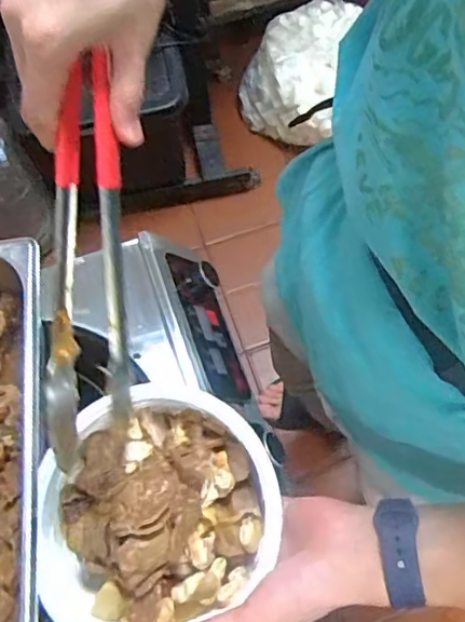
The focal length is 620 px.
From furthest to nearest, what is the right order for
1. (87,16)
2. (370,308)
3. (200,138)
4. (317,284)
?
(200,138) → (317,284) → (370,308) → (87,16)

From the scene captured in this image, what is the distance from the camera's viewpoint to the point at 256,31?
1.650m

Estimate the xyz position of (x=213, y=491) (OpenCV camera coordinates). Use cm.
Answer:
(-1.2, 12.5, 46.0)

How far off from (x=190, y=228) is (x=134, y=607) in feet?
3.994

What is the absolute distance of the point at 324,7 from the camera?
5.085 feet

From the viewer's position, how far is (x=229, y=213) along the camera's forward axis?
159.2cm

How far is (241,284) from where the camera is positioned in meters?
1.527

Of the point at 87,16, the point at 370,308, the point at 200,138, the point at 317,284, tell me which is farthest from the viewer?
the point at 200,138

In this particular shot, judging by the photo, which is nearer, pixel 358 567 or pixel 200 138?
pixel 358 567

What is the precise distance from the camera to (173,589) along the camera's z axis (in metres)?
0.444

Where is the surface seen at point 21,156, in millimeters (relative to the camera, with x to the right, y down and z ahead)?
(-461, -344, 1340)

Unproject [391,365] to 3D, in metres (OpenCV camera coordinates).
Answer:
(0.102, 0.033, 0.398)

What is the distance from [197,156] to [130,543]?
1.272m

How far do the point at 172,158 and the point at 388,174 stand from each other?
1.308 metres

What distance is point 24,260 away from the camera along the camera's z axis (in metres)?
0.510

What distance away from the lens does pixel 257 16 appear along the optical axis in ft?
5.384

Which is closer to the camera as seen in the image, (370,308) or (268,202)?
(370,308)

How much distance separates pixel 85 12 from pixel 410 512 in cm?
34.4

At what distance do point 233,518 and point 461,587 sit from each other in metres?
0.155

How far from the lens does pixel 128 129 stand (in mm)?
351

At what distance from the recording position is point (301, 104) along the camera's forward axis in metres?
1.477

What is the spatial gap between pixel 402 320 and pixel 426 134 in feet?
0.432
